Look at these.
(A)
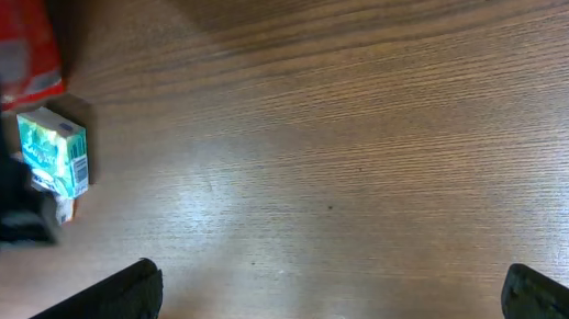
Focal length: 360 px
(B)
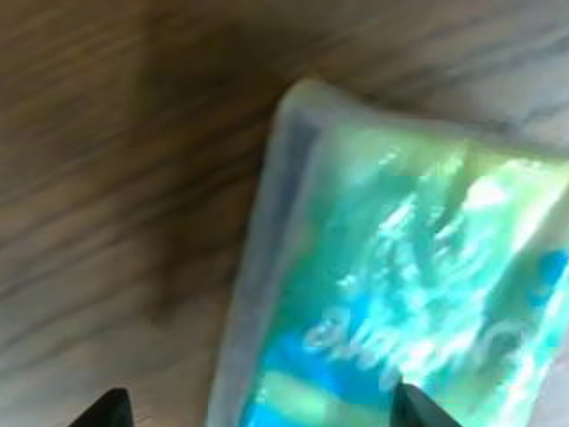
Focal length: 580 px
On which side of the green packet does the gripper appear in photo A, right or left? Right
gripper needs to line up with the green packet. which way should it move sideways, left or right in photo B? Right
